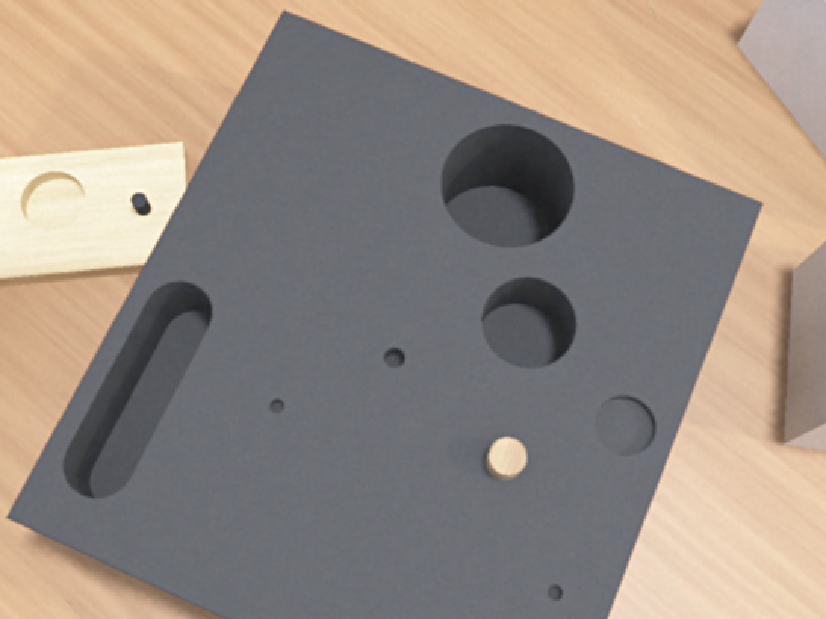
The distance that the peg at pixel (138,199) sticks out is 0.008 m.
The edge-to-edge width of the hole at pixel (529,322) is 0.027 m.
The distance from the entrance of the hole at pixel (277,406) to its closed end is 0.004 m.
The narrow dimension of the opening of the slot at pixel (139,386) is 0.019 m.
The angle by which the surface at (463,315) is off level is 0 deg.
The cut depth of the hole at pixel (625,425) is 0.003 m.
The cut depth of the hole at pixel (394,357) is 0.007 m.
